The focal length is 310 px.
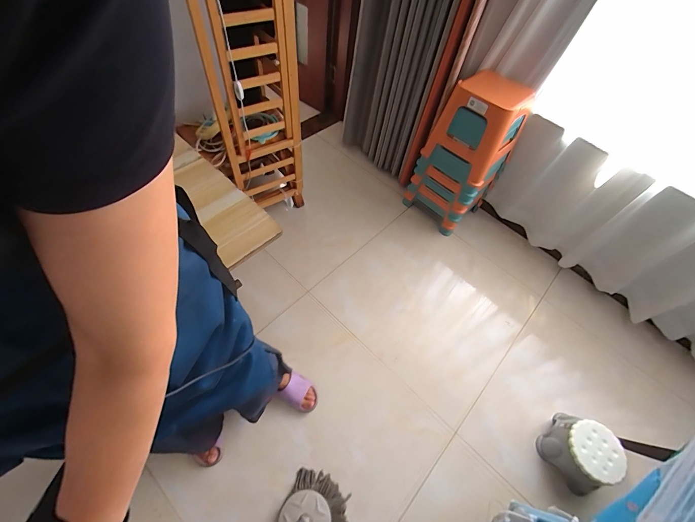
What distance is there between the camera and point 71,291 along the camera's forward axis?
0.629 feet

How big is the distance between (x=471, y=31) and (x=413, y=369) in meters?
1.233

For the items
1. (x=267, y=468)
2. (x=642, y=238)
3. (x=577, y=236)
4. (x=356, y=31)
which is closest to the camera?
(x=267, y=468)

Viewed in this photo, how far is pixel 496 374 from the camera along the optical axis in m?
1.246

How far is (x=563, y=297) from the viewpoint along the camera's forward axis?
1.363 metres

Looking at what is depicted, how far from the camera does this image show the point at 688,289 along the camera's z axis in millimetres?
1165

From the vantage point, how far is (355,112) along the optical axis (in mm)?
1728

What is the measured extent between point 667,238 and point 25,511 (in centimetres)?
229.4

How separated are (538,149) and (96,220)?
146.4cm

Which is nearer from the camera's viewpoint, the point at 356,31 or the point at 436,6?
the point at 436,6

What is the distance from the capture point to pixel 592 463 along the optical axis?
96.9 centimetres

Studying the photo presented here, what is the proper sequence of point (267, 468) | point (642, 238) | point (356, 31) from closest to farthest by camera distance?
point (267, 468) < point (642, 238) < point (356, 31)

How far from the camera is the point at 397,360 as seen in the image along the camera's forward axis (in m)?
1.227

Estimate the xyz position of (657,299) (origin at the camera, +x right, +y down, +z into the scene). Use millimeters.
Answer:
(1227, 152, 1242)

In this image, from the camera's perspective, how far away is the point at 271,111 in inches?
50.80

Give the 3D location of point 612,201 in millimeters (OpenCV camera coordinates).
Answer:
(987, -222, 1169)

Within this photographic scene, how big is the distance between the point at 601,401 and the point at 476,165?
1.508 meters

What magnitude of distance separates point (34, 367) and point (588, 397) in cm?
227.7

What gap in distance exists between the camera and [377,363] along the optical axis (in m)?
1.211

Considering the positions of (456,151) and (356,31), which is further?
(356,31)

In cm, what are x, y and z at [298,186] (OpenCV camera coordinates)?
(-22.8, -34.9, 146.1)

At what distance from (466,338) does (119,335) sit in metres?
1.303
